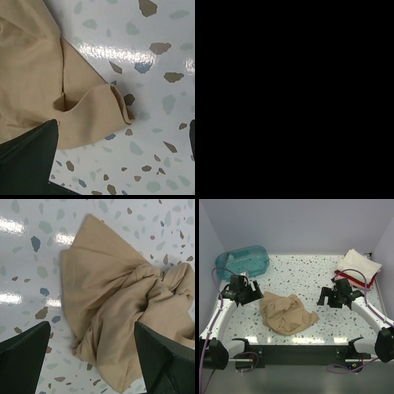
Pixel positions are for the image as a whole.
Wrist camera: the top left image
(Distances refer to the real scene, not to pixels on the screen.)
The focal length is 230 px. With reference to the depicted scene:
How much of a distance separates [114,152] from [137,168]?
1.40 inches

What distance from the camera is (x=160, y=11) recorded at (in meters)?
0.202

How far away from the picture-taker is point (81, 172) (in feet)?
1.123

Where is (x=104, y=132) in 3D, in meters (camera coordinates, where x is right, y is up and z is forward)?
(0.008, -0.041, 0.276)

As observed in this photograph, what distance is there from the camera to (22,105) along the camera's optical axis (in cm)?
33.2

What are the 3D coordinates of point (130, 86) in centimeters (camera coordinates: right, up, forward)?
(3.5, 1.1, 24.7)

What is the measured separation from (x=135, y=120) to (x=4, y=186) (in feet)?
0.617

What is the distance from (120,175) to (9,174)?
23.4 centimetres

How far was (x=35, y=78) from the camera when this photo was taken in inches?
12.12

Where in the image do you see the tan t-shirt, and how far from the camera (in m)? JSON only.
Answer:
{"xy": [9, 64], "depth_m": 0.307}

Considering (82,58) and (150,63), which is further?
(82,58)

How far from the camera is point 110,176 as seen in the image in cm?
31.5

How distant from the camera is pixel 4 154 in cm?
9.4

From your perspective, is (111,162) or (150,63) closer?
(150,63)

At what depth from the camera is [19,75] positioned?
0.311 m

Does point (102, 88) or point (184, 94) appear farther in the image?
point (102, 88)

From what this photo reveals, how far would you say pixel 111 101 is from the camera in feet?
0.817

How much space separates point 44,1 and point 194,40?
16.7cm
